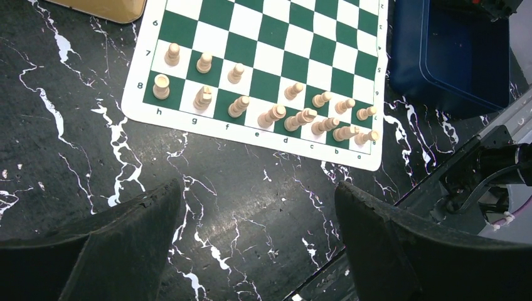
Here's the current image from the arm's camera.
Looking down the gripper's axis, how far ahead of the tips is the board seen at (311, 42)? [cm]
26.4
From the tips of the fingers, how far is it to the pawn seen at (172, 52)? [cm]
19.3
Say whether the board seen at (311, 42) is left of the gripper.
No
